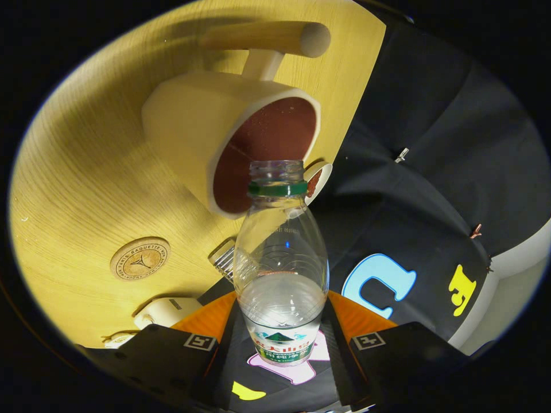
Point (x=159, y=195) is farther from the camera than point (x=266, y=203) by 8.8cm.
Of point (x=193, y=302) and point (x=357, y=170), nearest the camera position is point (x=193, y=302).
Of point (x=263, y=283) and point (x=169, y=234), the camera is closer to point (x=263, y=283).
The distance from the camera to point (x=276, y=219) is 9.3cm.
